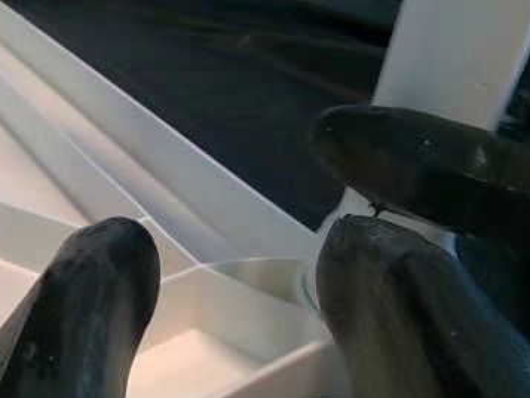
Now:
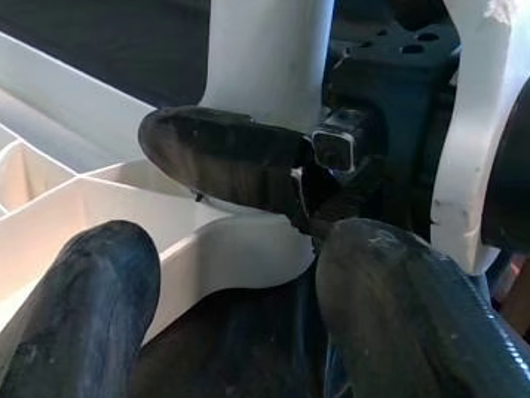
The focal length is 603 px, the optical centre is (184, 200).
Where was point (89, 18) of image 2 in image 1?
[209, 84]
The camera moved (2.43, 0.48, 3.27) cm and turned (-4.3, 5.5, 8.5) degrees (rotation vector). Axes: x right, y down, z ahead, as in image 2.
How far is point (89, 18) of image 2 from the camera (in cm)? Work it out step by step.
Match in image 1: (209, 84)
Lens distortion: small
Corrected for the turn = (209, 84) rotated by (4.3, -5.5, -8.5) degrees = (130, 38)
Parallax in x = 130 - 89 = 41 px
Pixels from centre = 130 - 184 = -54 px
Depth = (focal length * move right - pixels from centre * move ahead) / parallax = (603 * 2.43 - (-54) * 3.27) / 41 = (1465.29 - (-176.58)) / 41 = 1641.87 / 41 = 40.0 cm
